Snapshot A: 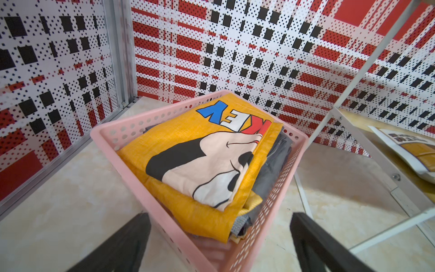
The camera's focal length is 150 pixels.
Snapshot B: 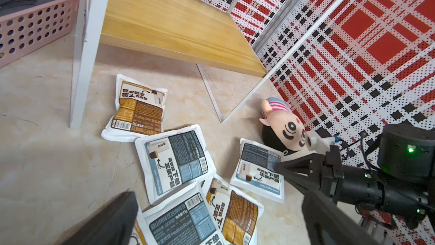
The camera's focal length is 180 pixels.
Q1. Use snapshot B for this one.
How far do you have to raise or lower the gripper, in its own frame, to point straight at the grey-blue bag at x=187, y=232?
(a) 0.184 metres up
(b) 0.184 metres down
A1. (b)

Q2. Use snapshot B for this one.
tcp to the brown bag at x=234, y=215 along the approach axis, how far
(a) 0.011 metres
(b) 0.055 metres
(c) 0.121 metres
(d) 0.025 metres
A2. (c)

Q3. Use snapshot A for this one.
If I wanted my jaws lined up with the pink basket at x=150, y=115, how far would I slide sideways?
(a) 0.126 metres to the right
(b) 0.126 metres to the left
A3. (b)

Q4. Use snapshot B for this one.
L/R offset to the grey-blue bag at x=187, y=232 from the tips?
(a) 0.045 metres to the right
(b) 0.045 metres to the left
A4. (b)

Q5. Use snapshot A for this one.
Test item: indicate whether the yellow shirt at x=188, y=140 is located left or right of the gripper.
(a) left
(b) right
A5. (a)

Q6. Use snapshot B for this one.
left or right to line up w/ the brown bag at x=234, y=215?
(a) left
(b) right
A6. (b)

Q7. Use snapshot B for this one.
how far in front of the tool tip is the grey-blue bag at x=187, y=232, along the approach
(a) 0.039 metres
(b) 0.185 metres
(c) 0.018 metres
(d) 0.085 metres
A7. (d)

